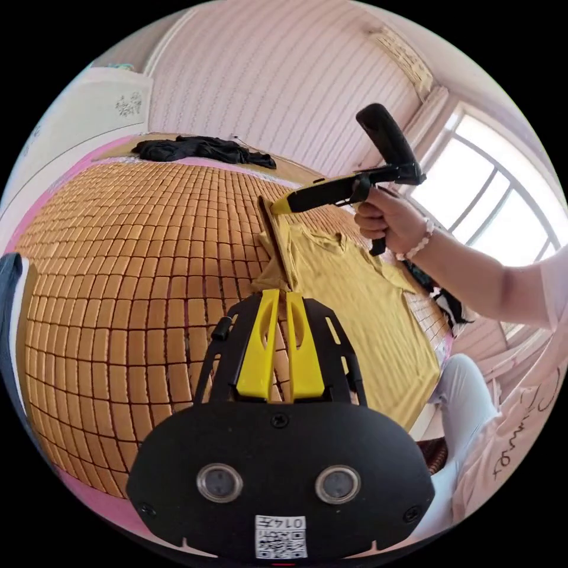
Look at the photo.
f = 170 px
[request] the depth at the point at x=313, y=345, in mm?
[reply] Roughly 80 mm.
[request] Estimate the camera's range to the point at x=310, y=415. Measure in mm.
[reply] The point at x=310, y=415 sits about 47 mm away.
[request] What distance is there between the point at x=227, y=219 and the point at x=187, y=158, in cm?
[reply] I'd say 61.0 cm.
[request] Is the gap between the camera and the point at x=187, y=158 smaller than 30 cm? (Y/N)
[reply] N
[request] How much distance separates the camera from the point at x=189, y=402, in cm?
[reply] Somewhere near 14.5 cm.
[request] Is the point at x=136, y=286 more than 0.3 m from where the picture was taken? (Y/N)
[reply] N
